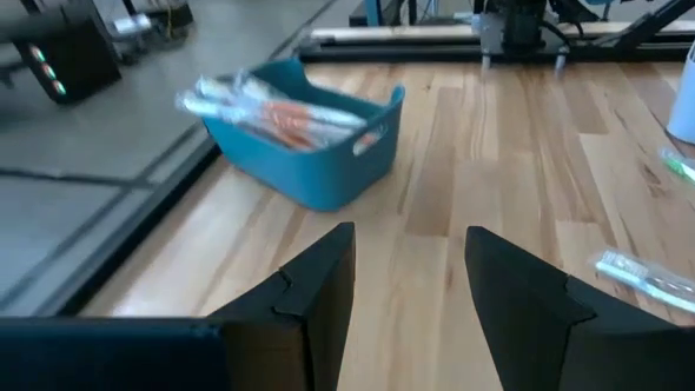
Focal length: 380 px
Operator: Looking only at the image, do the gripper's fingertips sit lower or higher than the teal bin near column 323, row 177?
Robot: lower
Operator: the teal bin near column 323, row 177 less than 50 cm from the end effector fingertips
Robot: yes
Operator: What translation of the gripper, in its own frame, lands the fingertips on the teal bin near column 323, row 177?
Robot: 5.9 cm to the left, then 5.2 cm down, then 21.1 cm forward
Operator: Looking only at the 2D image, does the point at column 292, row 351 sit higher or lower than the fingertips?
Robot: lower
